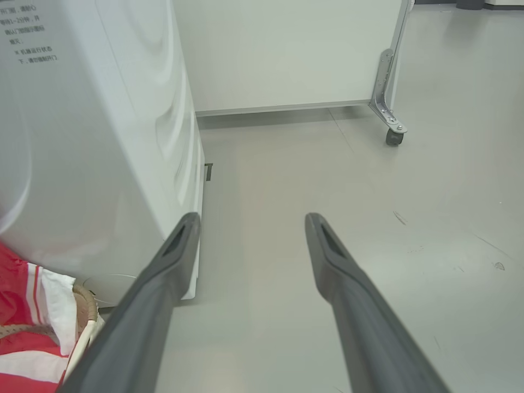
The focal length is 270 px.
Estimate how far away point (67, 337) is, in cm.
38.2
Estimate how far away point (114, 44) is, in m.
0.25
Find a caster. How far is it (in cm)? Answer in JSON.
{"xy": [393, 140], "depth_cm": 81.6}
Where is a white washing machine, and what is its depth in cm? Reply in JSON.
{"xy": [48, 78], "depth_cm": 21.0}
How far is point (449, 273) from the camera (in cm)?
51.8
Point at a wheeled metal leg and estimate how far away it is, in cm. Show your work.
Location: (379, 104)
Edges: (379, 64), (392, 145)
Apparent size = sqrt((392 - 379)^2 + (145 - 64)^2) = 82 px
True size ≈ 26.4 cm
Depth = focal length * true size / apparent size = 270 * 26.4 / 82 = 86.9 cm
